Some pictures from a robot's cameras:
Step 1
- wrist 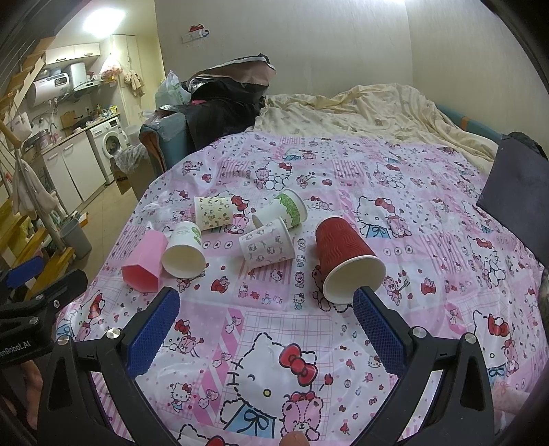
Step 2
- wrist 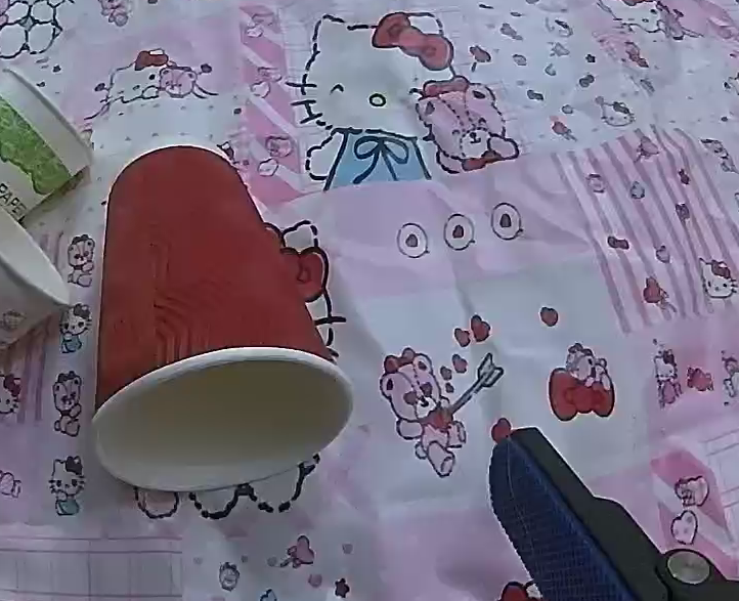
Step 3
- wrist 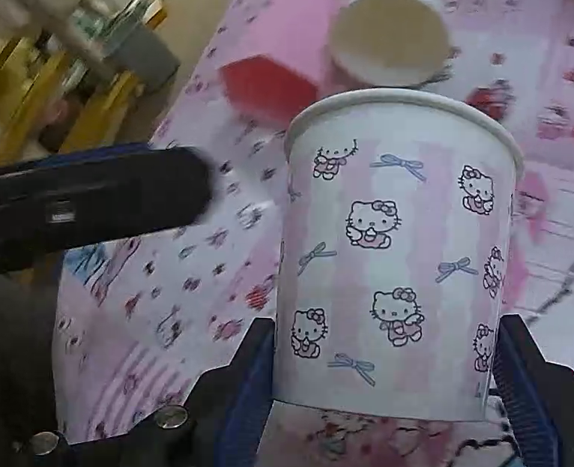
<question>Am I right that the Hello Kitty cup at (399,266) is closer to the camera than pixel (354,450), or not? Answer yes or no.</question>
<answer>yes</answer>
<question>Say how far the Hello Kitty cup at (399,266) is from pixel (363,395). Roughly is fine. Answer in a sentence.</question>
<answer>Measured in 3D, the distance from the Hello Kitty cup at (399,266) to pixel (363,395) is 29 mm.</answer>
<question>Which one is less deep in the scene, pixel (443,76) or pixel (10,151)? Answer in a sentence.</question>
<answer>Of pixel (443,76) and pixel (10,151), the one in front from the camera's view is pixel (443,76).</answer>
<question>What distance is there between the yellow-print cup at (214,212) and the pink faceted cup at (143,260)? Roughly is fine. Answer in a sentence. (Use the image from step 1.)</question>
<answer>Taking depth into account, the yellow-print cup at (214,212) and the pink faceted cup at (143,260) are 157 mm apart.</answer>
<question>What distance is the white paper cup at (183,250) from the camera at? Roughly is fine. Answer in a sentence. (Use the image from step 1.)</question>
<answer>The depth of the white paper cup at (183,250) is 299 mm.</answer>
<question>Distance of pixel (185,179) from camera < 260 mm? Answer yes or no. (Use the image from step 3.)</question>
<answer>yes</answer>
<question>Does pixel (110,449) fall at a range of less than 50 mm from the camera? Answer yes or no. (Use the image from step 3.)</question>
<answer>no</answer>
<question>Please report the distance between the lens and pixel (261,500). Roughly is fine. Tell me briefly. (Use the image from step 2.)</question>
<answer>The distance from the camera to pixel (261,500) is 229 mm.</answer>
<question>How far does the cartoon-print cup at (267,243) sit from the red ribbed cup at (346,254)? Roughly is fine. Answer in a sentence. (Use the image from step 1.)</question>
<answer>A string stretched from the red ribbed cup at (346,254) to the cartoon-print cup at (267,243) would measure 114 mm.</answer>
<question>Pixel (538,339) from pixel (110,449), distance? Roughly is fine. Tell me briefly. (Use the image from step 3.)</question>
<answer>The 3D distance between pixel (538,339) and pixel (110,449) comes to 160 mm.</answer>
